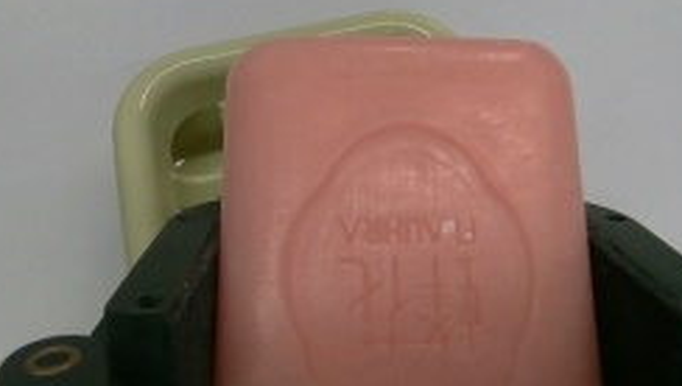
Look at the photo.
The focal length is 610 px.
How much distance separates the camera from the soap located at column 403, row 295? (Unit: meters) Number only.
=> 0.078
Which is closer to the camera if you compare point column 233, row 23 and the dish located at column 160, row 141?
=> dish located at column 160, row 141
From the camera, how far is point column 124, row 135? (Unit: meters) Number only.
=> 0.133
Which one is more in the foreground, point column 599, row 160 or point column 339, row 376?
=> point column 339, row 376
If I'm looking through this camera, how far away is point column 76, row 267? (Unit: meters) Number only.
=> 0.154
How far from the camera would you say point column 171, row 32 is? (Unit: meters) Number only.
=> 0.182
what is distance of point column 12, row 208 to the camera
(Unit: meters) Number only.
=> 0.160
